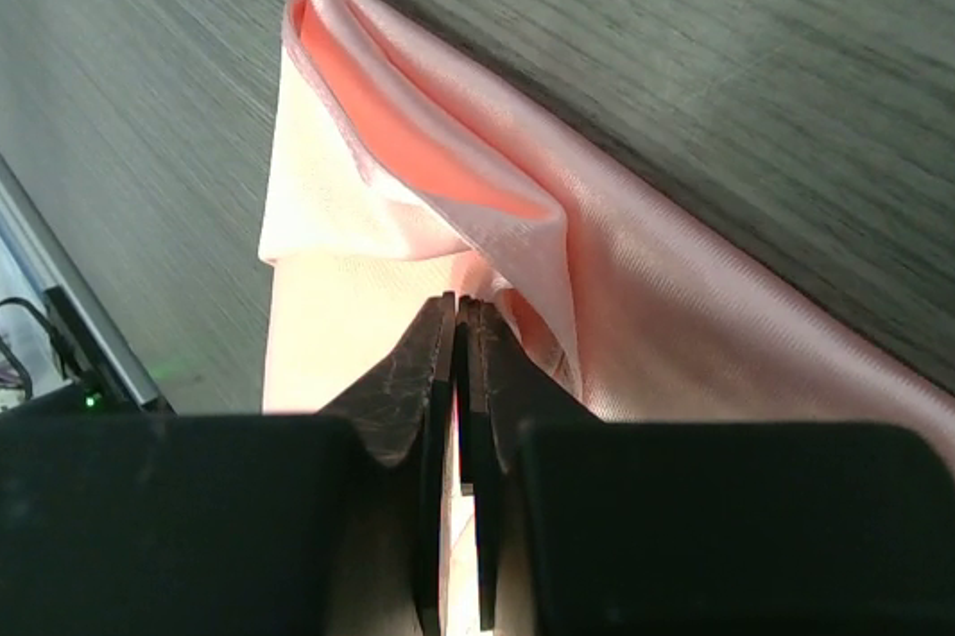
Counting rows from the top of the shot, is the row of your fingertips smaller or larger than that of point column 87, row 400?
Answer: smaller
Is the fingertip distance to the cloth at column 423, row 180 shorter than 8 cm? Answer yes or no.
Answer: yes
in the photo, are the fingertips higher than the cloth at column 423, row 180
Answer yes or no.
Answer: no
